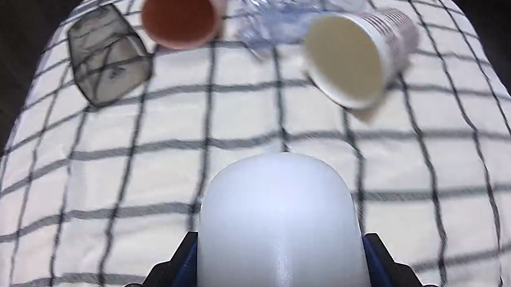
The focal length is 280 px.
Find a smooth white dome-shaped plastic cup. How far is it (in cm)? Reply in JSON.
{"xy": [278, 240], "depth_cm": 8.2}
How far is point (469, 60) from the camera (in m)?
0.244
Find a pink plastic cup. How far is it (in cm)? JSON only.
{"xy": [183, 5], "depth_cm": 21.5}
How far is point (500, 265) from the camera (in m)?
0.153
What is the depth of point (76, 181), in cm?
17.5
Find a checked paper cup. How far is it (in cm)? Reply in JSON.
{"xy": [353, 59], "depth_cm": 17.6}
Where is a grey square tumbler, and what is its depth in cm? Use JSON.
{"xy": [108, 59], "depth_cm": 22.8}
